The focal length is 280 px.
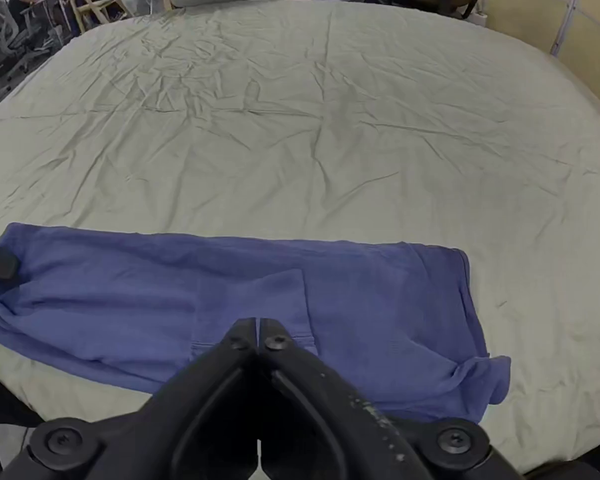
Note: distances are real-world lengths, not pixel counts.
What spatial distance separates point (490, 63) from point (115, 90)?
863mm

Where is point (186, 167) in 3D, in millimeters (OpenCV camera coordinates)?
(-138, -87, 317)

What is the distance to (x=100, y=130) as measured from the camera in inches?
14.17

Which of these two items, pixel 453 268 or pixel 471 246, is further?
pixel 471 246

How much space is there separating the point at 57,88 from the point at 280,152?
25.71 inches

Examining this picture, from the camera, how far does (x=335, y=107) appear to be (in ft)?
1.23

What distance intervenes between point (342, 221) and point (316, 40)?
47.0 centimetres

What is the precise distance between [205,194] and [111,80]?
17.44 inches

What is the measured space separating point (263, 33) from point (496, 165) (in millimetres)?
566

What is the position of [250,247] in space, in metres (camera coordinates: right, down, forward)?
(-0.043, 0.007, 0.243)

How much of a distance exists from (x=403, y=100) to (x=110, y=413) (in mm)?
535

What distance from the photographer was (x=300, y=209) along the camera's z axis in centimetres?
29.0

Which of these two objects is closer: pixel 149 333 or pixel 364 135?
pixel 149 333

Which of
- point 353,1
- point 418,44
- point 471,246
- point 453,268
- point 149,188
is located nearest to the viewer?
point 453,268

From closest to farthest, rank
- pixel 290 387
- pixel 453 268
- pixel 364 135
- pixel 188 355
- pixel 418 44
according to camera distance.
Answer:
pixel 290 387, pixel 188 355, pixel 453 268, pixel 364 135, pixel 418 44

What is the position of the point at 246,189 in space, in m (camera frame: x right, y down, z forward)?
(-0.059, -0.055, 0.301)

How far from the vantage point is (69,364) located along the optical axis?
18.6cm

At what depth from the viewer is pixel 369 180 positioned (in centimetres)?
30.9

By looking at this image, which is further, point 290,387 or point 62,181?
point 62,181

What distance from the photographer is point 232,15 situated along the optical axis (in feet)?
2.07

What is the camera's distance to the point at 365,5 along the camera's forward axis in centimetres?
70.1

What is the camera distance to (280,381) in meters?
0.07

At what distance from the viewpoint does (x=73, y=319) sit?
204mm
